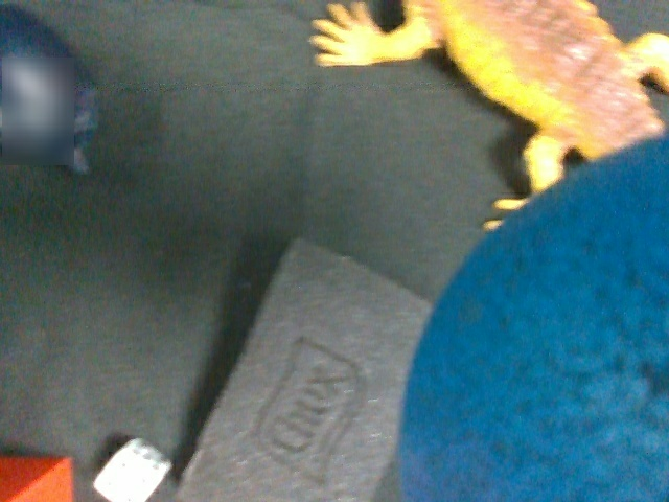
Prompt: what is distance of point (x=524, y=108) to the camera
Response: Point (x=524, y=108) sits about 8.5 inches away.

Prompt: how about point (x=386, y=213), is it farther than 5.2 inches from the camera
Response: yep

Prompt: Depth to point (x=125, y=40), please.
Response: 9.0 inches or so.

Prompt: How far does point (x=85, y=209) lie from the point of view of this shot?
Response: Its depth is about 9.1 inches.

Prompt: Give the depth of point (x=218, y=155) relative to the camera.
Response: Roughly 9.0 inches.

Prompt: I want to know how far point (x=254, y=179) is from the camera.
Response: I'd say 9.0 inches.

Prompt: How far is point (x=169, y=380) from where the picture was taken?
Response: About 9.1 inches from the camera.

